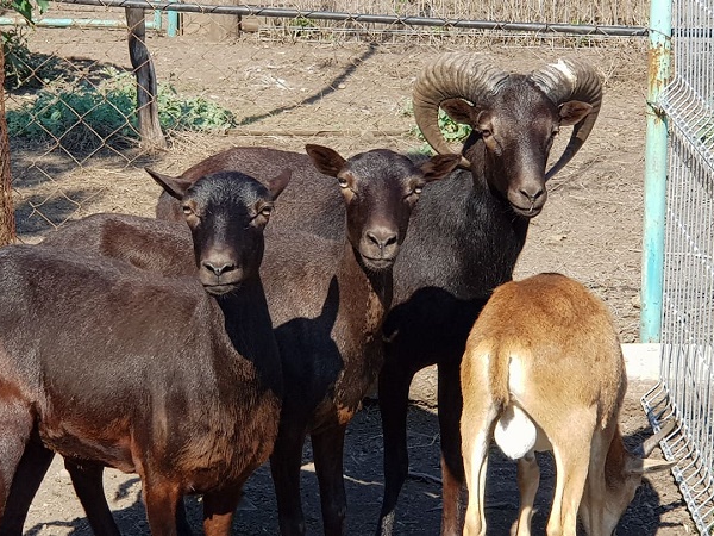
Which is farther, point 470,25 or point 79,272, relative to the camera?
point 470,25

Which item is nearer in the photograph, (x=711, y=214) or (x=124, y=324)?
(x=124, y=324)

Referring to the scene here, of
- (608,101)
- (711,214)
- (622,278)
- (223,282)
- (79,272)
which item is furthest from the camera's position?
(608,101)

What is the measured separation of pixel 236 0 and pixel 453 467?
1179 cm

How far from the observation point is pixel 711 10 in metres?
7.50

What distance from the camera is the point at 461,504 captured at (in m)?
6.96

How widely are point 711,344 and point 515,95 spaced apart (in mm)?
1866

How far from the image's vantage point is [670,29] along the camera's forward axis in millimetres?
8611

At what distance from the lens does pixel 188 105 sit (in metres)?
14.7

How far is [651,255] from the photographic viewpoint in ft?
28.6

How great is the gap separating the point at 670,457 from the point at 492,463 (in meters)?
1.12

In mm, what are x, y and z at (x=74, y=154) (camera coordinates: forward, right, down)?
(13557, -3115, -1253)

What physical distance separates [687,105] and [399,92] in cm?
809

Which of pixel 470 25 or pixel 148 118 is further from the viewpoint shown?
pixel 148 118

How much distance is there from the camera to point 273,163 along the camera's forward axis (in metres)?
8.21

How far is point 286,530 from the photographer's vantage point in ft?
21.1

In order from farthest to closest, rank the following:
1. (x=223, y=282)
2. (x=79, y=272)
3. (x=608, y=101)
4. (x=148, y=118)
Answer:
(x=608, y=101) > (x=148, y=118) > (x=79, y=272) > (x=223, y=282)

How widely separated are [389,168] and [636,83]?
434 inches

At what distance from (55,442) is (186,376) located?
81cm

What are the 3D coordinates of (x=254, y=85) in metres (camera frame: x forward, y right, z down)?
(16.23, -1.35, -2.40)

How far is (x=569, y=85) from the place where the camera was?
7.26 m

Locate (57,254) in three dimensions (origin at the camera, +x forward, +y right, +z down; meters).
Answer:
(6.23, -1.52, -0.07)

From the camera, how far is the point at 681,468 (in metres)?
7.72
